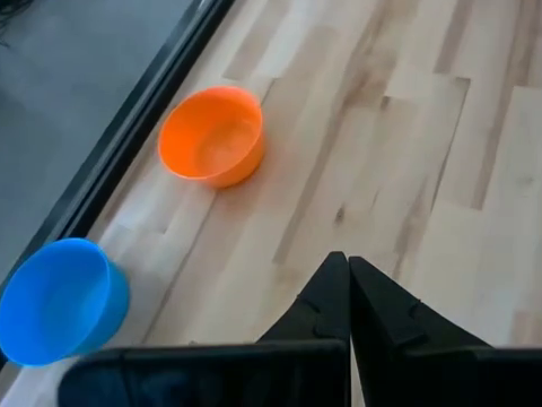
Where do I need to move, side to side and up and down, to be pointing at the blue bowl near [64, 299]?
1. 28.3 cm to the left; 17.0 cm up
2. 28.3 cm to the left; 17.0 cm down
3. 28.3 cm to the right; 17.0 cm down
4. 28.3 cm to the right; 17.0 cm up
2.

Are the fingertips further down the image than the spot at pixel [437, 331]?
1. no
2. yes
1.

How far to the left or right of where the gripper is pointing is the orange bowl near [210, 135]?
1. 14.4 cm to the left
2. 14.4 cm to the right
1.

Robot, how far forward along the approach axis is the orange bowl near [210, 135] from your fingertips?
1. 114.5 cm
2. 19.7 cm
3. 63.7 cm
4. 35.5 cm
4.

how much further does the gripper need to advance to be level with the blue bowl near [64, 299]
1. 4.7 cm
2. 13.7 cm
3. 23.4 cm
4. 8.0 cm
3.

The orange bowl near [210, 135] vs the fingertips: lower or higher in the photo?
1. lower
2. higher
2.

